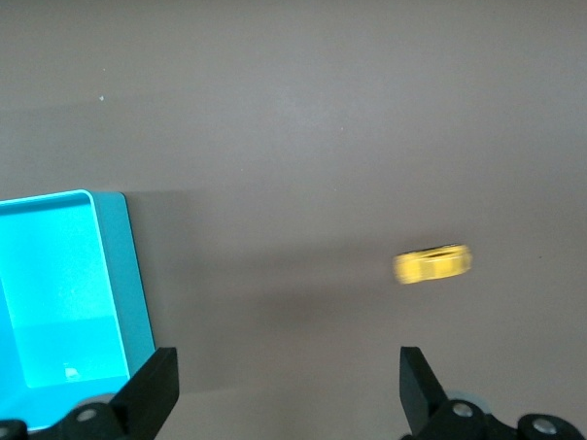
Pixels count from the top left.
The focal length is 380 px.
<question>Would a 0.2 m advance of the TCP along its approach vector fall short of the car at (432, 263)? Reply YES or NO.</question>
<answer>YES</answer>
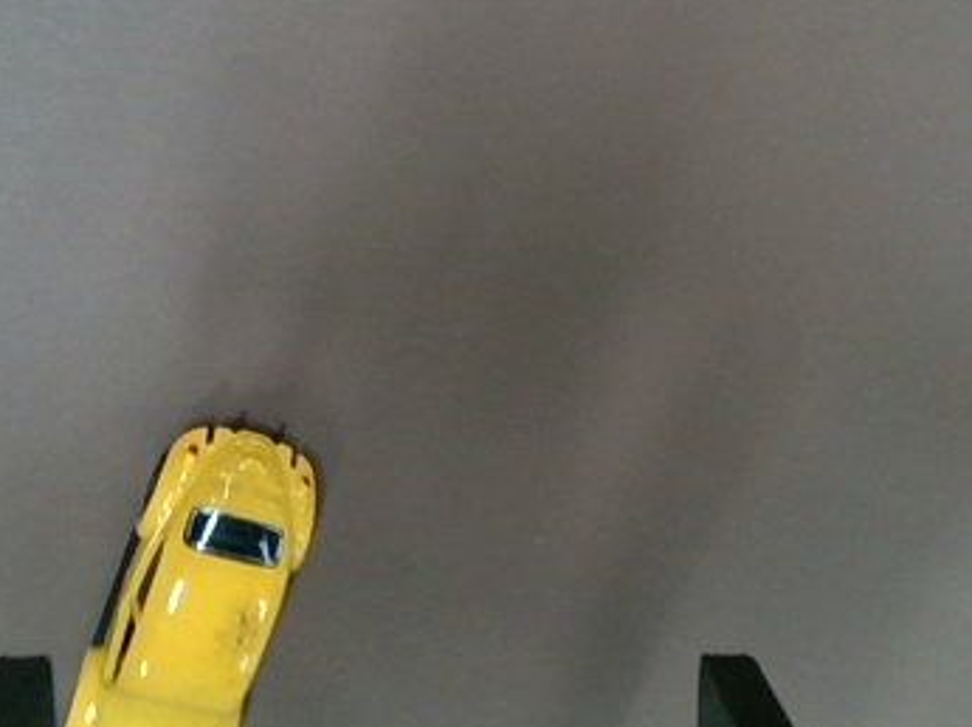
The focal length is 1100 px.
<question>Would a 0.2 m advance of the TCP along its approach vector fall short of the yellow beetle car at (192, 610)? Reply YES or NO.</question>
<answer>NO</answer>
